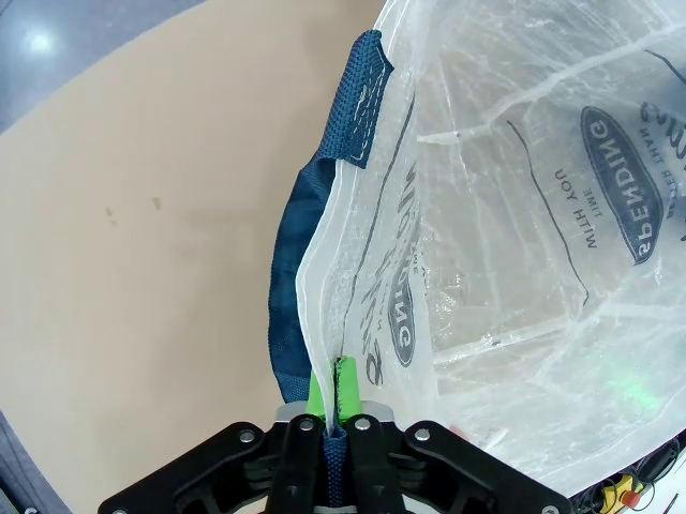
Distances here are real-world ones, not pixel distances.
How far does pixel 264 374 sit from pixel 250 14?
1.248ft

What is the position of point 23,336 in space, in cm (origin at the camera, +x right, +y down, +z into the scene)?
(-35.7, 8.2, 33.9)

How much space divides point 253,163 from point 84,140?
18.7 centimetres

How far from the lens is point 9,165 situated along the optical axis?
31.8 cm

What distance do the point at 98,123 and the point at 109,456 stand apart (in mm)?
377

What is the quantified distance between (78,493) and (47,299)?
0.263 meters

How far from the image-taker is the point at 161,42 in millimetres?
333

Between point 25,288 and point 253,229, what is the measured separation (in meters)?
0.274

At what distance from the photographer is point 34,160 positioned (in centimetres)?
32.4

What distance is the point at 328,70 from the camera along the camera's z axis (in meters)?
0.364

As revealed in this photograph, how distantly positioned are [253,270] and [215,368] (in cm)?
11.1

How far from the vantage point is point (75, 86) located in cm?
32.4

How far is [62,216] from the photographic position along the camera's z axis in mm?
337

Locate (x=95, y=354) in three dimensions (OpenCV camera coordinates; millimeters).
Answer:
(-257, 97, 358)

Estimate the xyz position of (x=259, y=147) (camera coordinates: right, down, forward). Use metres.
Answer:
(-0.073, -0.116, 0.364)

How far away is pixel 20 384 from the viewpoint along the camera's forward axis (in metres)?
0.343

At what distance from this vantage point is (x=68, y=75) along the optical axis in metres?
0.326

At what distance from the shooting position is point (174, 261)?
363mm
